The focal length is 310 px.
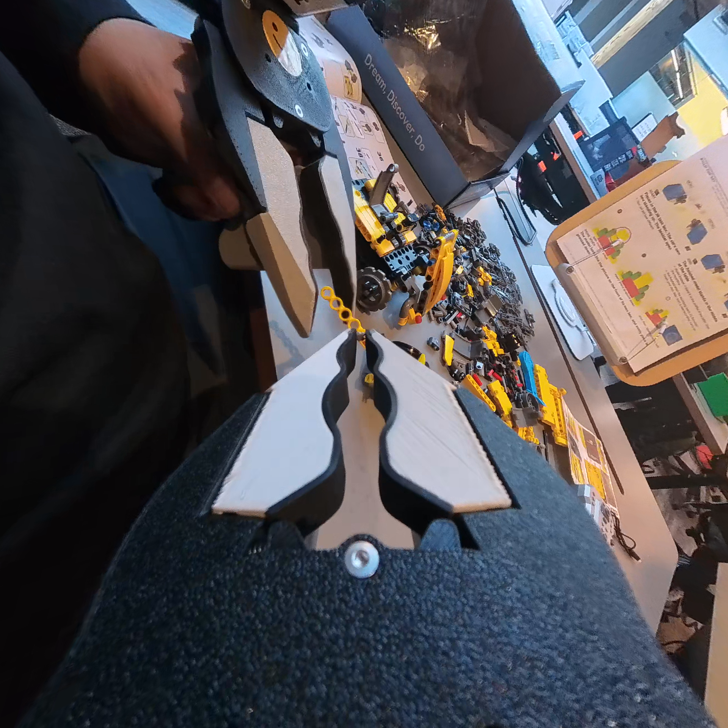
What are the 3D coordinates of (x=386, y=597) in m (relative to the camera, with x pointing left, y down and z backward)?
(-0.004, 0.036, -0.047)

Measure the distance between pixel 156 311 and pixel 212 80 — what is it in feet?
0.360

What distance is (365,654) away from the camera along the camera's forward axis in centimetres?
4.1

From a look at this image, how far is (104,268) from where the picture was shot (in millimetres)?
130

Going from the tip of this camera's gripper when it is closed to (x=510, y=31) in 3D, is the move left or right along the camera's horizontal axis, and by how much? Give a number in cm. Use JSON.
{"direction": "right", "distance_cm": 18.1}

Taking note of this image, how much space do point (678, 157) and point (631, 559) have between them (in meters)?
6.127

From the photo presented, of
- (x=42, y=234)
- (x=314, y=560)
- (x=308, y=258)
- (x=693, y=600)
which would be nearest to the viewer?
(x=314, y=560)

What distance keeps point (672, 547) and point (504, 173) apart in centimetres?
76.8

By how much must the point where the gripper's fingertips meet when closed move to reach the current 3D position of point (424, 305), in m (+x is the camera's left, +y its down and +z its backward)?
(-0.060, -0.044, -0.146)

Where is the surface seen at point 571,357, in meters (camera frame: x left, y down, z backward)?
(-0.417, -0.013, -0.613)

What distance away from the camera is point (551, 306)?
0.640 m

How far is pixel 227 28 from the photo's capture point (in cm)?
12.6

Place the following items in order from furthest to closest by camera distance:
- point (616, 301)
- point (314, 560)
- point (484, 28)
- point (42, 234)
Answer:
1. point (616, 301)
2. point (484, 28)
3. point (42, 234)
4. point (314, 560)

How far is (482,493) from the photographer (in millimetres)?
67

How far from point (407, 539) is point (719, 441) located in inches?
72.20

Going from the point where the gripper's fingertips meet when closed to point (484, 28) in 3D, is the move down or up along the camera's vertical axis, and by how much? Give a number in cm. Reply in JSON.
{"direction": "up", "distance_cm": 45.5}

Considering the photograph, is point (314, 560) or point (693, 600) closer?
point (314, 560)

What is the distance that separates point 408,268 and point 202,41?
0.723 ft

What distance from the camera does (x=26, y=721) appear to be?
39 millimetres

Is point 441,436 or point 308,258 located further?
point 308,258

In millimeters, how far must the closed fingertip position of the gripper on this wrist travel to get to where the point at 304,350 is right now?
96

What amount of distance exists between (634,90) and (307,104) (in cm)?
709.2

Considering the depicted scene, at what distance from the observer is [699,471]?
300.4 cm

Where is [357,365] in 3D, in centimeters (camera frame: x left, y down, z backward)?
(0.5, 0.1, -26.4)

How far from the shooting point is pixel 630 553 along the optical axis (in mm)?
445

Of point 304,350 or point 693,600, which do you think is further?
point 693,600

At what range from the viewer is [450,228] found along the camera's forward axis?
0.469 meters
